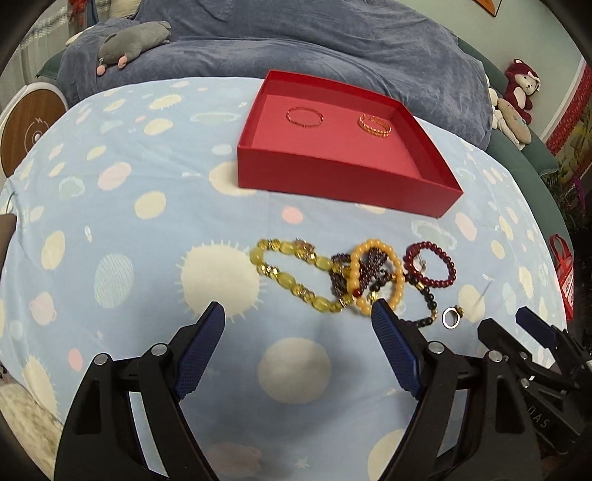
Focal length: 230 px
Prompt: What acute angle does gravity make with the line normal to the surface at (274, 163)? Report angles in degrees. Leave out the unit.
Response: 89

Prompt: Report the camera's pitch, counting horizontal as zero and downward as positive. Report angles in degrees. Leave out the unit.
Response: 57

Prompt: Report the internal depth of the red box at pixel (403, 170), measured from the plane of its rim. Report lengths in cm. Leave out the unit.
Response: 4.8

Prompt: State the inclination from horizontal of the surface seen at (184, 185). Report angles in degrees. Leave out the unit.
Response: 0

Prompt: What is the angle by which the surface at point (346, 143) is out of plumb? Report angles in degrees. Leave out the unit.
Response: 90

